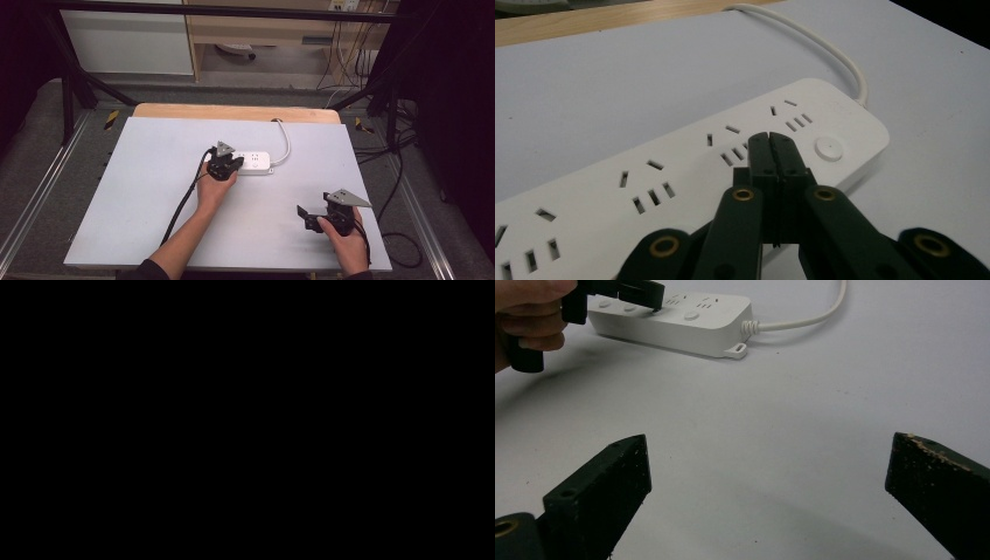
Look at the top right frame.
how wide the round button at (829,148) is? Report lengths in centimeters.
1.5 centimetres

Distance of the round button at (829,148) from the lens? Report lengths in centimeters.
12.9 centimetres

